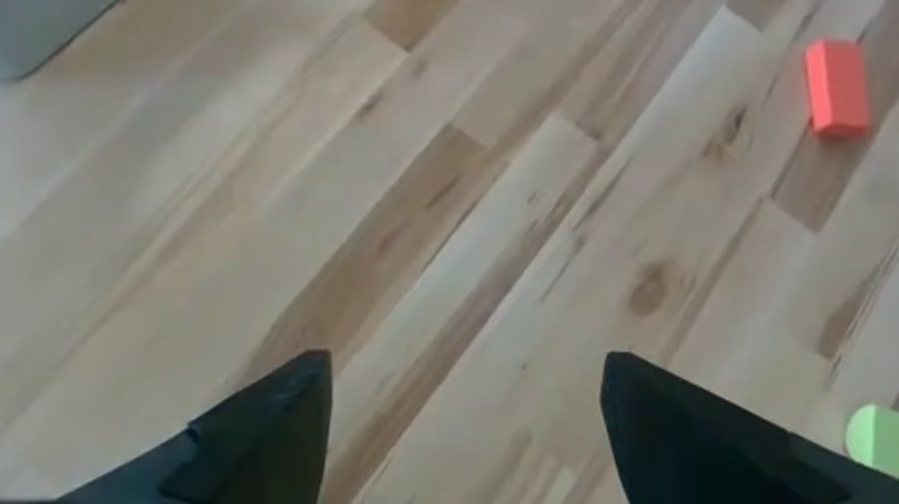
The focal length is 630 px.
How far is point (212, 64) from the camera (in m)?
0.354
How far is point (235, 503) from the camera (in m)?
0.064
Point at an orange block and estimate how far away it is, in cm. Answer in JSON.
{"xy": [834, 56], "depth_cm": 40.0}
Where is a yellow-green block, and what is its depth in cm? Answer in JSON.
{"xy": [882, 431], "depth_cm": 33.7}
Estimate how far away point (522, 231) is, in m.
0.355
